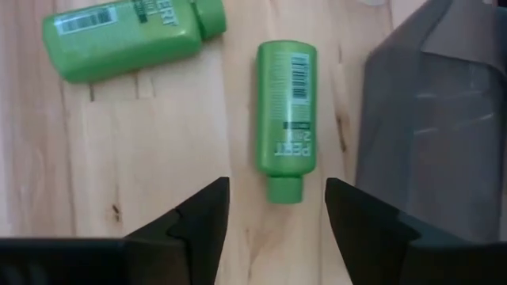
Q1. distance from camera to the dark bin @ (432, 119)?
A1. about 18.4 centimetres

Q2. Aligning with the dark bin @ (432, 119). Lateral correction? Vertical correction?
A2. right by 11.8 centimetres, up by 0.8 centimetres

